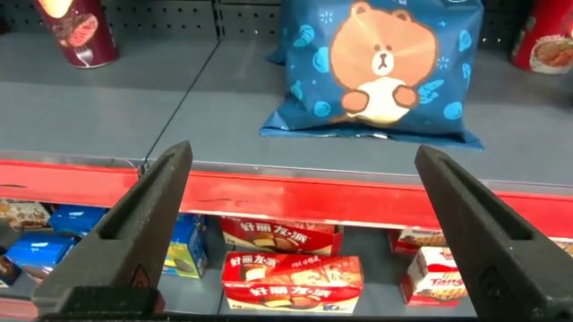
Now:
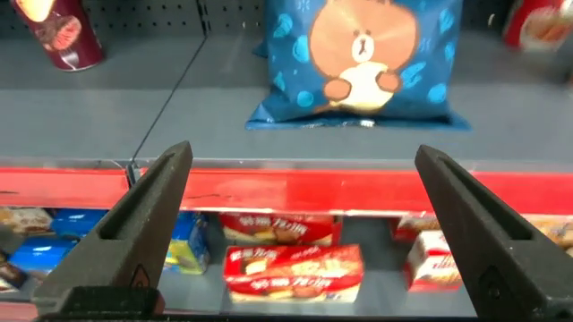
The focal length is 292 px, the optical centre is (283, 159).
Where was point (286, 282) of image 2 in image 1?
[284, 290]
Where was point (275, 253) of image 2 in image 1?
[274, 261]
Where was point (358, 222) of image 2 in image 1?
[359, 234]
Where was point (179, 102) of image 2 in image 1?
[193, 105]
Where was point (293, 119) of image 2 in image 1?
[308, 128]
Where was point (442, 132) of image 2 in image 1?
[455, 149]
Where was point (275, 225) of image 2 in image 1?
[275, 233]
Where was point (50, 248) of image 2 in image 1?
[47, 244]
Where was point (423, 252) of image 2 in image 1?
[423, 267]
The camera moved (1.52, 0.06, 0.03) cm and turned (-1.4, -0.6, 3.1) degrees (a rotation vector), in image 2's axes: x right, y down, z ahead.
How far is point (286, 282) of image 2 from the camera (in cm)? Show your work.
Same point in image 1: (284, 290)
Lens distortion: small
Corrected for the turn = (284, 290) rotated by (1.4, 0.6, -3.1) degrees = (294, 281)
Disparity in x = 294 - 286 = 8 px, too small to triangulate
Estimated depth ~ 51.9 cm
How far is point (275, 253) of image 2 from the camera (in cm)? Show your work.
Same point in image 1: (274, 261)
Lens distortion: small
Corrected for the turn = (274, 261) rotated by (1.4, 0.6, -3.1) degrees = (282, 253)
Disparity in x = 282 - 275 = 7 px, too small to triangulate
Estimated depth ~ 53.3 cm
